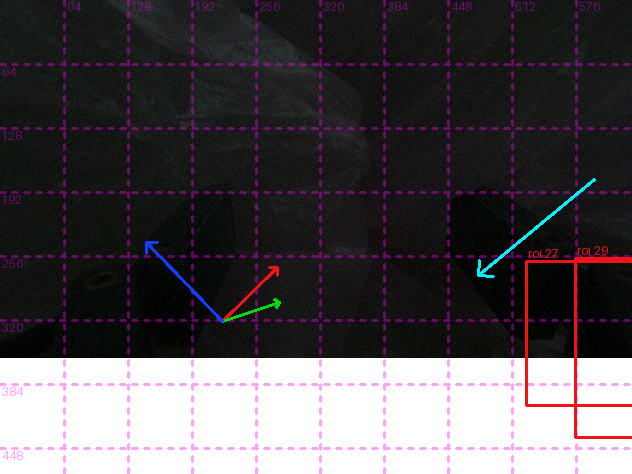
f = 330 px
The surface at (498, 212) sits 0.077 m from the camera.
